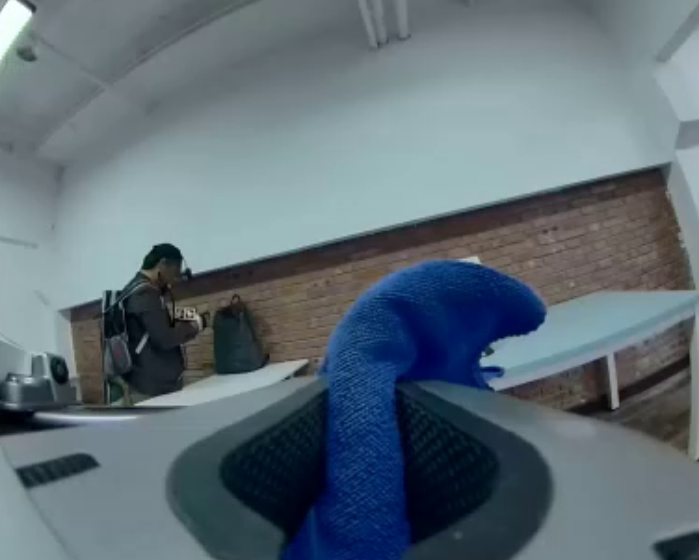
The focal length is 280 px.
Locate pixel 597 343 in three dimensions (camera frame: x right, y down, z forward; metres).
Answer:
(0.818, 0.236, 0.746)

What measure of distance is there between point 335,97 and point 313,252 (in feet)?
3.587

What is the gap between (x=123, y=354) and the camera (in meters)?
1.351

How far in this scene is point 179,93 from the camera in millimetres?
2054

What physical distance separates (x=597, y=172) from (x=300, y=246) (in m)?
1.953

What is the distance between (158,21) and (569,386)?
3.988m

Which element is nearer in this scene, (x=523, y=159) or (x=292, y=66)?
(x=523, y=159)

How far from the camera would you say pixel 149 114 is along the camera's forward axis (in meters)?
2.131

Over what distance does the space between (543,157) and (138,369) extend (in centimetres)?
269.8

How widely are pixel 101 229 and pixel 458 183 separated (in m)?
3.131

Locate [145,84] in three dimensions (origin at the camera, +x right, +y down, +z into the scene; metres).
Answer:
(-1.908, -1.718, 1.890)

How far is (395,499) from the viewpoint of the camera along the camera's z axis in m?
0.086

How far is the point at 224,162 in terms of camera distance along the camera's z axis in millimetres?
1884

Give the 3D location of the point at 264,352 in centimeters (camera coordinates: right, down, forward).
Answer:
(-57.6, 50.1, 188.4)

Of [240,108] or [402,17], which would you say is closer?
[402,17]

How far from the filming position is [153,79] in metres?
1.861

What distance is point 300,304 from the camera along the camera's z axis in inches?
72.62

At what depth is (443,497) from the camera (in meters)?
0.075

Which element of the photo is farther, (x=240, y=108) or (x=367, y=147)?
(x=240, y=108)

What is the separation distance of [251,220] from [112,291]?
0.991m

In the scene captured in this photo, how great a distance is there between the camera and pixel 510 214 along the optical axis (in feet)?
5.122
